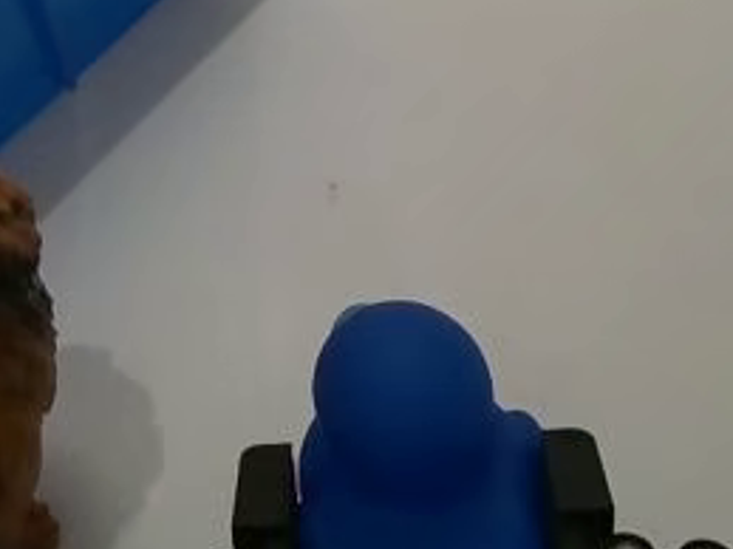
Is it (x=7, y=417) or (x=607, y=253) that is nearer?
(x=7, y=417)

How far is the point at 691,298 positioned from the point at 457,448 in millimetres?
80

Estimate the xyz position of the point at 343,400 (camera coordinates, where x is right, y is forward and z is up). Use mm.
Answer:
(-3, 161, -18)

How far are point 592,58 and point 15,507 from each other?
0.16 m

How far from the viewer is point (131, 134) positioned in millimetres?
241

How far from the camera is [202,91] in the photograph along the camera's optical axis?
0.25 m

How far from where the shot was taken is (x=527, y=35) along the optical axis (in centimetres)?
25.8

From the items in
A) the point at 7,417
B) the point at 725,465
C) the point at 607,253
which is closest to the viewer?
the point at 7,417

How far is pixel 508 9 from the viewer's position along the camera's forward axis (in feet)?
0.86

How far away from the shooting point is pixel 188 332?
0.21 metres

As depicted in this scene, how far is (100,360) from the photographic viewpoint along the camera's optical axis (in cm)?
21.1

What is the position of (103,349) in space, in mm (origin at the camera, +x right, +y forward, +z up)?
(-49, 212, -14)

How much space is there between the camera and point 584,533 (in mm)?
156

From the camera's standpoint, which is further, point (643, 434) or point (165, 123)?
point (165, 123)

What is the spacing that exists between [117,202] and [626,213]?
0.10 m

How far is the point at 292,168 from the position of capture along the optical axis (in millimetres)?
236

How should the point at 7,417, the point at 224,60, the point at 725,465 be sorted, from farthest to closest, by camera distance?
the point at 224,60
the point at 725,465
the point at 7,417

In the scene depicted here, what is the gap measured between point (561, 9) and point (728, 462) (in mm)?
116

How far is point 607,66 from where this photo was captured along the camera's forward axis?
252 mm

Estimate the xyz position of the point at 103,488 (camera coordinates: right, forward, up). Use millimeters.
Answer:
(-46, 197, -37)

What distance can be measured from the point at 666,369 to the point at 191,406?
89 mm

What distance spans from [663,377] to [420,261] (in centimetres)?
5.2

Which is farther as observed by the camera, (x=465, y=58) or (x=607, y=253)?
(x=465, y=58)
